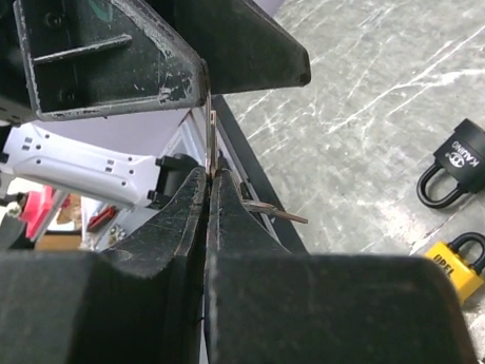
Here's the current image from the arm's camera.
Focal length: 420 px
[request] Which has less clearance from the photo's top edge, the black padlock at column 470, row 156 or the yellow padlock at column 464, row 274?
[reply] the black padlock
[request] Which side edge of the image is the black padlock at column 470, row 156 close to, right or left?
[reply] right
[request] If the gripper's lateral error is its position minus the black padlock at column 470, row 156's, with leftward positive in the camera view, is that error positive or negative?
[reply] positive
